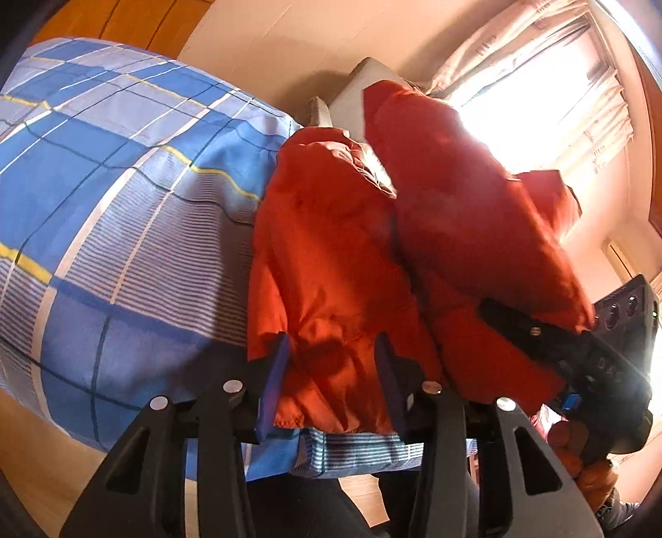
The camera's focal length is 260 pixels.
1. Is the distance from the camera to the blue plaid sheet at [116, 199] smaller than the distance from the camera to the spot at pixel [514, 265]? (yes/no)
No
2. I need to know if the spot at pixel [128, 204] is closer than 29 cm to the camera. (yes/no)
Yes
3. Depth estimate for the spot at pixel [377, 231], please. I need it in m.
0.154 m
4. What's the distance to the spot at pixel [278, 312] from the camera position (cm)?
12.9 cm
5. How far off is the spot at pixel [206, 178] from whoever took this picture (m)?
0.201 m
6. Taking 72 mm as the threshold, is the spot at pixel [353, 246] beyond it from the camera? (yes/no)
Yes
